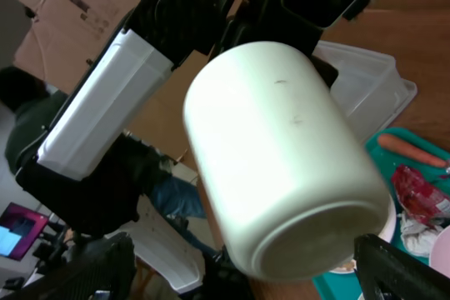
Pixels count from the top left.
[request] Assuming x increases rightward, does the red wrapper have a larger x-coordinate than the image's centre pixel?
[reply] yes
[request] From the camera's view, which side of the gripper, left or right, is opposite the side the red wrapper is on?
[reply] left
